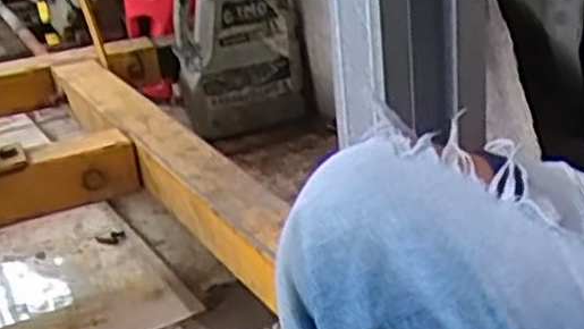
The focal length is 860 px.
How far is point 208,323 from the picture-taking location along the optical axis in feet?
3.342

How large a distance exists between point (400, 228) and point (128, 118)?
81.8 cm

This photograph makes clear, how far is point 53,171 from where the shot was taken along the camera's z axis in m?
1.076

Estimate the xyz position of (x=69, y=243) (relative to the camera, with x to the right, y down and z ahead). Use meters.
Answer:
(-0.308, 0.110, 1.217)

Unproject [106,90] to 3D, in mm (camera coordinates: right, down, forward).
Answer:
(-266, -107, 1258)

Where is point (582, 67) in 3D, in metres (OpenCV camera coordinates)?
(0.381, -0.128, 1.098)

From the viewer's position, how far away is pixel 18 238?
1226 millimetres

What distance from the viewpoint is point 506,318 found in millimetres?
352

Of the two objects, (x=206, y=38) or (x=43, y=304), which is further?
(x=206, y=38)

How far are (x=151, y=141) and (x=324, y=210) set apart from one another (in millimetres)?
699

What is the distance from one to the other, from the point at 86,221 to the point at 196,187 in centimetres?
31.1

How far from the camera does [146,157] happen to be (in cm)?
106.5

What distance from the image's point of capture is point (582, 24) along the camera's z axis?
1093mm

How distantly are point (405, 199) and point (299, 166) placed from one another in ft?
3.178

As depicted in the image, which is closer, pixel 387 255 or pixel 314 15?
pixel 387 255

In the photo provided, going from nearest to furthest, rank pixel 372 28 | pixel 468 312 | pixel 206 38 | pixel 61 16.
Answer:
pixel 468 312 < pixel 372 28 < pixel 206 38 < pixel 61 16

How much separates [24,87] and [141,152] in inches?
15.26

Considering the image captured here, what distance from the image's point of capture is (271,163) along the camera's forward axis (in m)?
1.399

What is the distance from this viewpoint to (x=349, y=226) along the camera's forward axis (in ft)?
1.282

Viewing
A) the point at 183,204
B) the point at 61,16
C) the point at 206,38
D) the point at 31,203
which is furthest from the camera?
the point at 61,16

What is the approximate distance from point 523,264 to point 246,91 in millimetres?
1129

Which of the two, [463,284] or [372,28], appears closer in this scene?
[463,284]

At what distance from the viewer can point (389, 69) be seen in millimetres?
730
